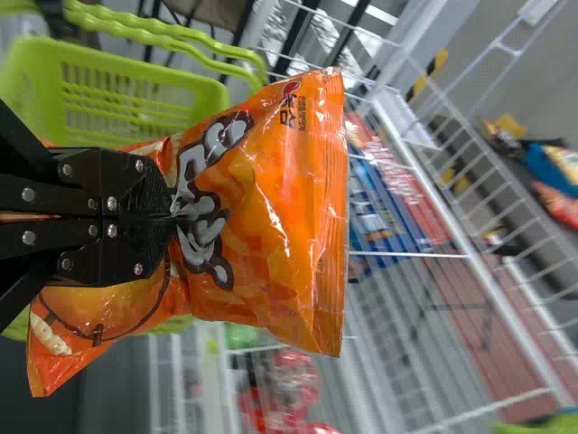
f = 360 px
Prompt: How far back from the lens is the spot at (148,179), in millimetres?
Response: approximately 153mm

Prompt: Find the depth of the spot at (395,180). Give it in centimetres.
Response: approximately 53.5cm

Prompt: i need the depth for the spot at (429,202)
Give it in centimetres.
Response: approximately 52.4cm

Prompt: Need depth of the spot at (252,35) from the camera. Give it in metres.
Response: approximately 0.501m

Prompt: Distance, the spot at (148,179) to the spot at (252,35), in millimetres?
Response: approximately 422mm

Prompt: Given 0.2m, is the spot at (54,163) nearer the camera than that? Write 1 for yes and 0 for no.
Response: 1

